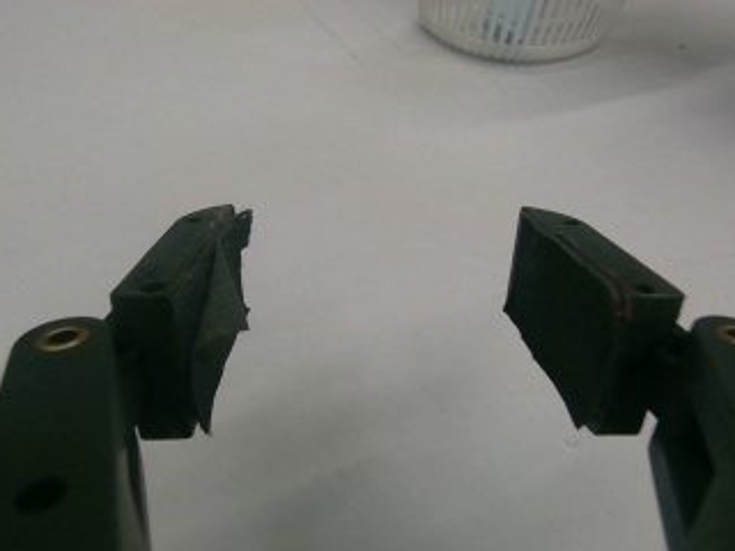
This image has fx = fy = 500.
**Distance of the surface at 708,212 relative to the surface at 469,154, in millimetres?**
About 106 millimetres.

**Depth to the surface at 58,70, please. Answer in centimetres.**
About 25.2 centimetres.

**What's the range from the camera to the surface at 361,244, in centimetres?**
About 18.9 centimetres.

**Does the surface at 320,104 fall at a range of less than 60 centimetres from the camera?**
Yes.

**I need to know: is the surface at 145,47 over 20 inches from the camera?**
No.

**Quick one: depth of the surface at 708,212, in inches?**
About 8.7 inches.

